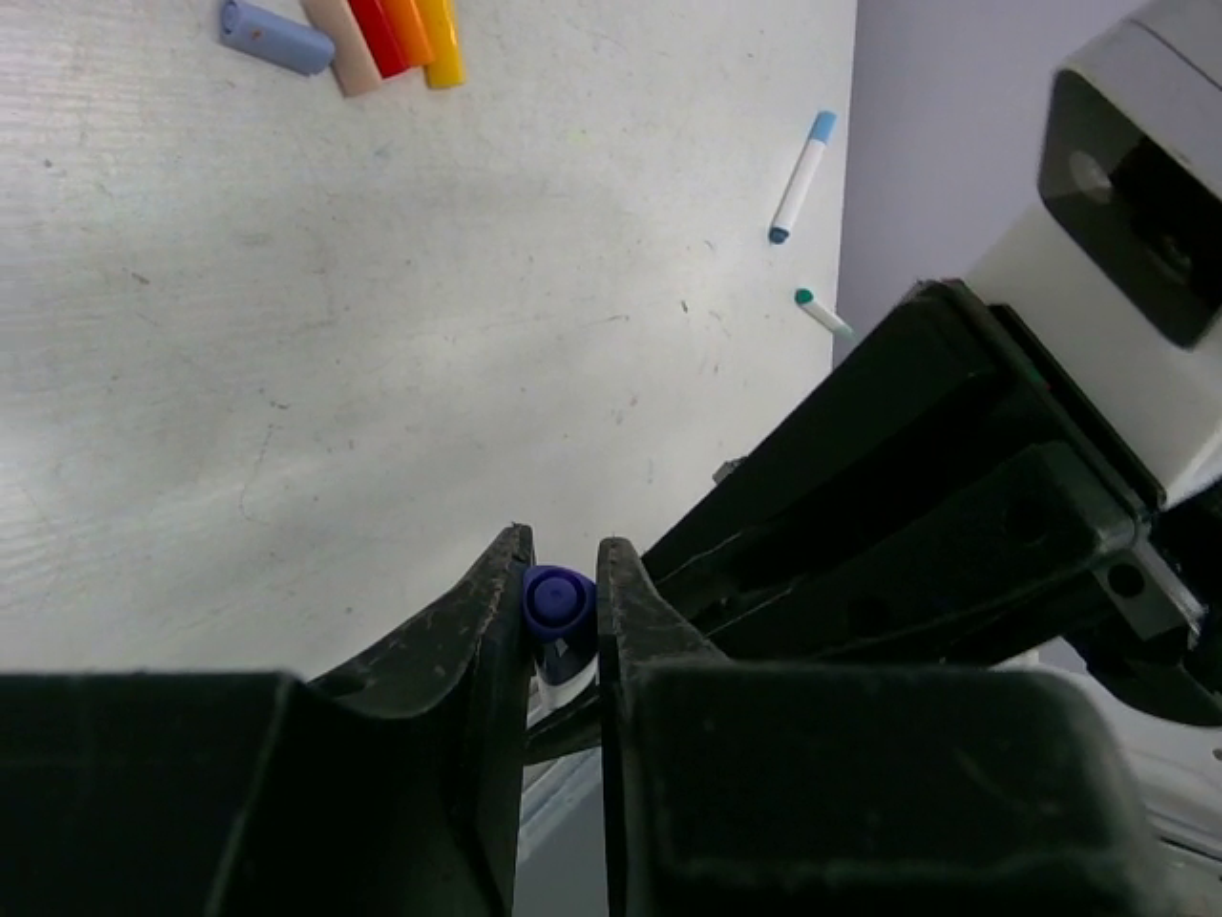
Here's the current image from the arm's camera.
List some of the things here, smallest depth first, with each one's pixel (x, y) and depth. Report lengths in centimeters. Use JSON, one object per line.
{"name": "blue cylinder", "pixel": [237, 39], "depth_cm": 21.4}
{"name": "blue marker", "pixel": [789, 209], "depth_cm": 54.1}

